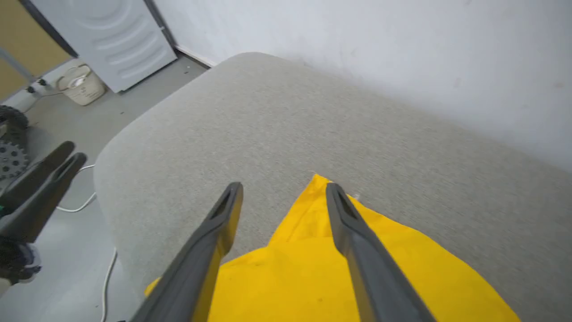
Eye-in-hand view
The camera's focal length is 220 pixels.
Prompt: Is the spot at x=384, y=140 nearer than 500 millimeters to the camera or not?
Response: Yes.

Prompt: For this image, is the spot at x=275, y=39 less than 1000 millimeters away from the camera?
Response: Yes.

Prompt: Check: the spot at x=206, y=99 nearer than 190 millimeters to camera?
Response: No.

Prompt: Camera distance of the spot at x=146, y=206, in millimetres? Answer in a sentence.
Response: The camera's distance to the spot at x=146, y=206 comes out to 334 millimeters.

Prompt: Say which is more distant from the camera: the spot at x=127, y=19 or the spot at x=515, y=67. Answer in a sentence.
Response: Of the spot at x=127, y=19 and the spot at x=515, y=67, the one farther from the camera is the spot at x=127, y=19.

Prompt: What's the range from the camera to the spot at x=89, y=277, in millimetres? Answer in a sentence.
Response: The spot at x=89, y=277 lies at roughly 769 millimeters from the camera.

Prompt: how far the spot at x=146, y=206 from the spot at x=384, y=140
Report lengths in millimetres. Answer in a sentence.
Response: The segment joining the spot at x=146, y=206 and the spot at x=384, y=140 has a length of 366 millimeters.

